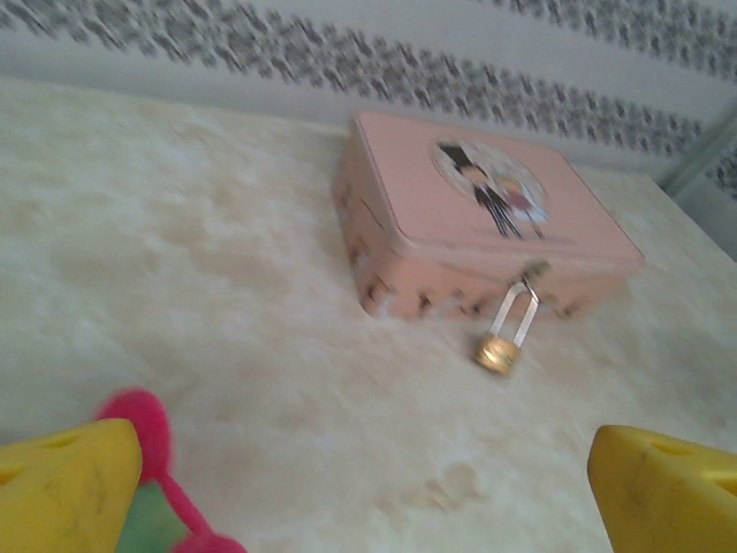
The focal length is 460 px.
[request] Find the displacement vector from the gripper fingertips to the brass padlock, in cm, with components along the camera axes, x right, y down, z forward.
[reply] (10.8, 2.3, 26.7)
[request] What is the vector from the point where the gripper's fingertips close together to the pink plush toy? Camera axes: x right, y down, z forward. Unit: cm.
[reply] (-10.0, 2.2, 10.6)
